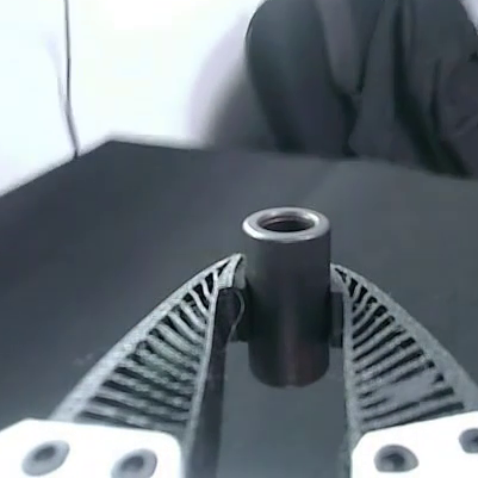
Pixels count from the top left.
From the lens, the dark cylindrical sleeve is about 12.0 cm away.
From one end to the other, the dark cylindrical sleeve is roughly 4.1 cm.
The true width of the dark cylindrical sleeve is 2.0 cm.
